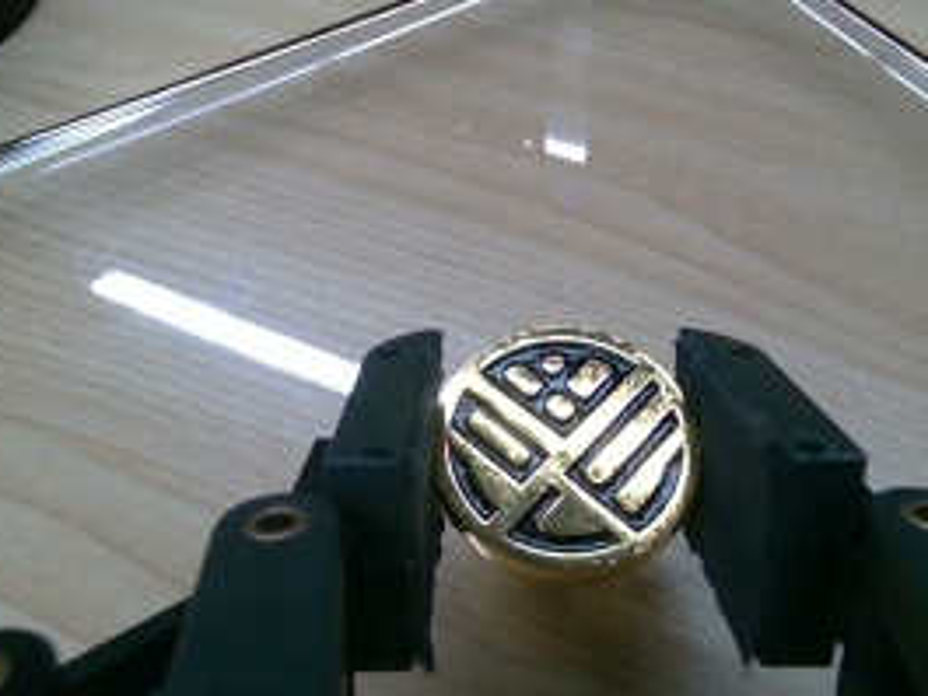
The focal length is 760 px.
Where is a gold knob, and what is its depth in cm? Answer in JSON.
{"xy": [562, 442], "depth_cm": 8.5}
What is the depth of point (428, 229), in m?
0.16
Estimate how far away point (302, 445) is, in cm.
13.3
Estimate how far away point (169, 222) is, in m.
0.16
